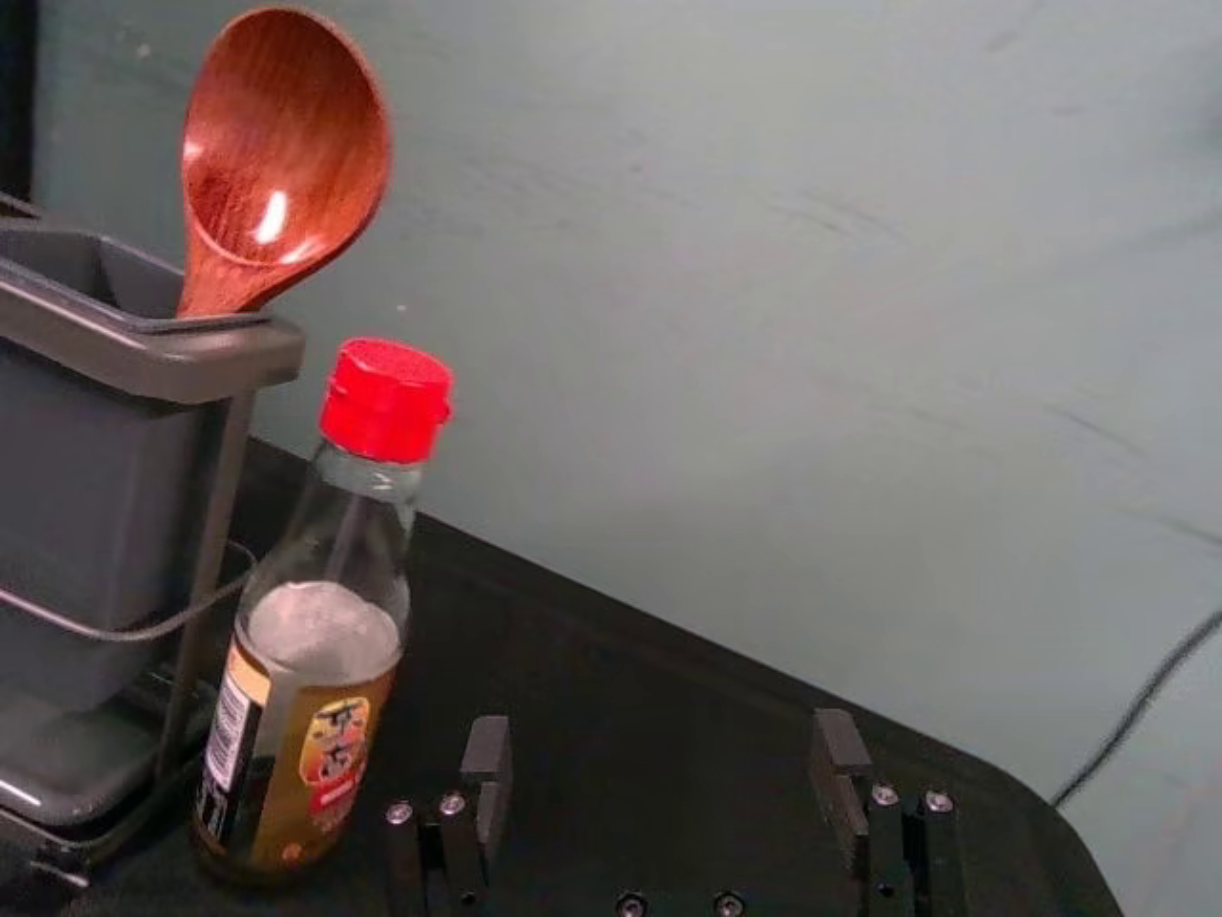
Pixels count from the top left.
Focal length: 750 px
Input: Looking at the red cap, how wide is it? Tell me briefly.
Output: 28 millimetres or so.
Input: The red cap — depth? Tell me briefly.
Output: Approximately 175 millimetres.
